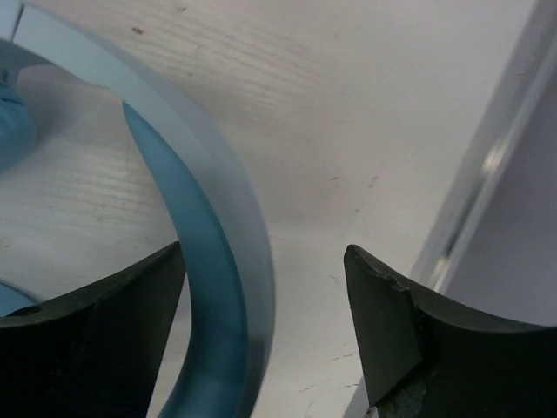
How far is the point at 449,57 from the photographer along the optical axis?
18.4cm

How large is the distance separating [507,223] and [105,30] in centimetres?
26.3

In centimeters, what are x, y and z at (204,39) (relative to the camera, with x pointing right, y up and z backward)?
(-3.5, 8.1, -15.7)

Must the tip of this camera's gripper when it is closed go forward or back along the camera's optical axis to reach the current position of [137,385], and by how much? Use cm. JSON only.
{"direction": "back", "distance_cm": 4.7}

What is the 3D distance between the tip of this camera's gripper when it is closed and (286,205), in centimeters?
5.0

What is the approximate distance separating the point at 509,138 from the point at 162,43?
218 millimetres

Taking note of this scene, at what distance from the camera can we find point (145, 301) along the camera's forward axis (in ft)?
0.358

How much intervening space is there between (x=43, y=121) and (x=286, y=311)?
16.7 centimetres

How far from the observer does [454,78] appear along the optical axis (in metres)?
0.189

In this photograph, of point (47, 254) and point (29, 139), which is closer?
point (29, 139)

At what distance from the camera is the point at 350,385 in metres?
0.254

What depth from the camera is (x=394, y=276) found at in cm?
10.7

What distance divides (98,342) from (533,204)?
257mm

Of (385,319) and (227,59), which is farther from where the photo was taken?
(227,59)

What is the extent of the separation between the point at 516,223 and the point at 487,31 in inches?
4.89

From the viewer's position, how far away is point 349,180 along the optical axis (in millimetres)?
196

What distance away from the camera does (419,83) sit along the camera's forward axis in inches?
7.28

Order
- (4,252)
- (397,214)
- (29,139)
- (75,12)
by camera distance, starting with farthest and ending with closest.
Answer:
(397,214), (4,252), (75,12), (29,139)

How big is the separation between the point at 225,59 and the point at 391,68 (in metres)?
0.087

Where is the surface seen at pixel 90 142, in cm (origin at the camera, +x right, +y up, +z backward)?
(-9.0, 3.4, -16.1)

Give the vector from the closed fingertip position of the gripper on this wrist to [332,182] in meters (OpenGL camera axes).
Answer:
(0.037, 0.035, -0.045)

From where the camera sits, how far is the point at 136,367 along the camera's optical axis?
0.103 m

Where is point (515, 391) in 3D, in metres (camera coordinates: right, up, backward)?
(0.035, -0.026, -0.050)

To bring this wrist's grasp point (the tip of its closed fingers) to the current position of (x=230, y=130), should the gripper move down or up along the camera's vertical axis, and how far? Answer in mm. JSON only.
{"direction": "up", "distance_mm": 59}

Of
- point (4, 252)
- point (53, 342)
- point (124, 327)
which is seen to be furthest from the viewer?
point (4, 252)

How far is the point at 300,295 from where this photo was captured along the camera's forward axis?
0.711 ft

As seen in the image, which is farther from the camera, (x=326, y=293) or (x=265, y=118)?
(x=326, y=293)
